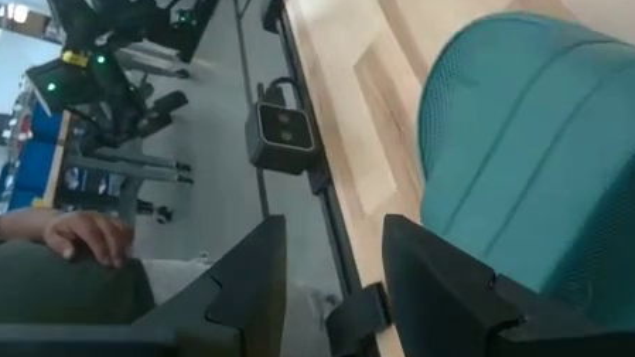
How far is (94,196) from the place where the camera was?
3.29 m

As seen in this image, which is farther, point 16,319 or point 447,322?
point 16,319

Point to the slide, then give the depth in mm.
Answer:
(587,165), 122 mm

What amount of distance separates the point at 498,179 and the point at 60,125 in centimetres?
334.2

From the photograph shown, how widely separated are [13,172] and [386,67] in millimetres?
3187

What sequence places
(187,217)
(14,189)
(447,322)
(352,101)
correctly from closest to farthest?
(447,322) < (352,101) < (14,189) < (187,217)

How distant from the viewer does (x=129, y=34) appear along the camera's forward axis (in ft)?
2.27

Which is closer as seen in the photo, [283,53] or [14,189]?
[283,53]

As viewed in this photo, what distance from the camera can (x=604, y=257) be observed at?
130 mm

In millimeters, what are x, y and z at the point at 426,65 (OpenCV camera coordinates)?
(64, -66, 271)

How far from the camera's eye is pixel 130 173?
10.463 ft

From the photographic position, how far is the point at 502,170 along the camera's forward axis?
0.488 feet

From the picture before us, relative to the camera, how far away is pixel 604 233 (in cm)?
12.5

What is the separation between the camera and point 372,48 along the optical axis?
32.0 cm

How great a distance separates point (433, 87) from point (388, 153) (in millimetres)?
75

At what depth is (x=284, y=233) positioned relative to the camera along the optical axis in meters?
0.10

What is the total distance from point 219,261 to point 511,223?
95 millimetres

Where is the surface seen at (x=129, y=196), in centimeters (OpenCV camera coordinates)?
(-139.4, 13.1, 333.5)
